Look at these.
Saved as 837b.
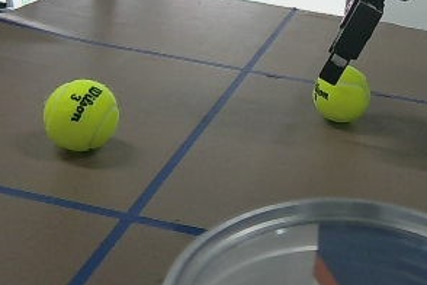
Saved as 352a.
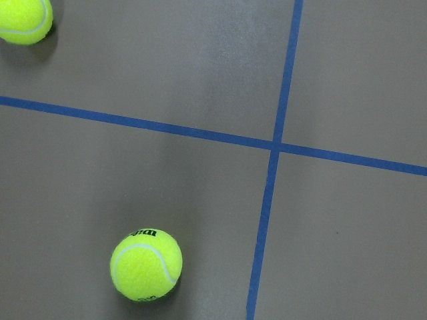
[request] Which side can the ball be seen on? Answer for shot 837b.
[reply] left
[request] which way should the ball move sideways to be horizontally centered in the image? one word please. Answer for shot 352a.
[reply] right
